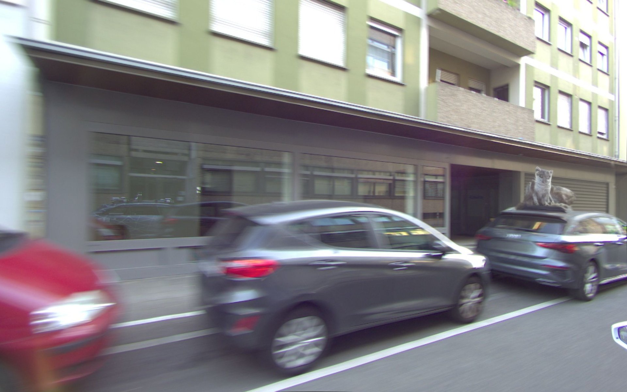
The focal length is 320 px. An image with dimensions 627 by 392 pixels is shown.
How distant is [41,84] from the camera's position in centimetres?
477

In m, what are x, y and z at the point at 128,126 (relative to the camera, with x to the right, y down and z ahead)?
(-3.12, -1.14, 5.35)

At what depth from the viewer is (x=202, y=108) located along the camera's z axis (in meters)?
5.94

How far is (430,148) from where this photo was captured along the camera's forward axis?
30.0 ft

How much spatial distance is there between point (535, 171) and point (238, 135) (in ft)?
37.6

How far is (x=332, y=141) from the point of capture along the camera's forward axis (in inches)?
292

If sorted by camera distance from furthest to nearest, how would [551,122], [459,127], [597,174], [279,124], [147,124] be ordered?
1. [597,174]
2. [551,122]
3. [459,127]
4. [279,124]
5. [147,124]

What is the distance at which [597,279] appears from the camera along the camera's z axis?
578 cm

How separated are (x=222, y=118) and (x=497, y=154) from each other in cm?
928

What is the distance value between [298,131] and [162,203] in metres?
5.89

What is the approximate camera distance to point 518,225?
18.0 feet

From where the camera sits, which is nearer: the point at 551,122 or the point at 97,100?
the point at 97,100

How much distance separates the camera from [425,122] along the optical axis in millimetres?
7473

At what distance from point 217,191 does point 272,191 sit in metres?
5.01

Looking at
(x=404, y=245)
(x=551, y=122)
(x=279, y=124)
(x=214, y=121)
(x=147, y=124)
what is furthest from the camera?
(x=551, y=122)

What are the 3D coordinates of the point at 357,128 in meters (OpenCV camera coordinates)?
(1.02, -1.62, 7.82)

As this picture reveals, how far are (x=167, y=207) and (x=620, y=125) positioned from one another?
20.9 m

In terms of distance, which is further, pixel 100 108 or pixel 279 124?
pixel 279 124

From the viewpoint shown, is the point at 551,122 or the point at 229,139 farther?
the point at 551,122

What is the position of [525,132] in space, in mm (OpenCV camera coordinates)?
(7156, -2161, 10967)

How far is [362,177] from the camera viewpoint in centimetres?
1443

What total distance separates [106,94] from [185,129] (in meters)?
1.27

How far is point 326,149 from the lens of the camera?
24.1 feet
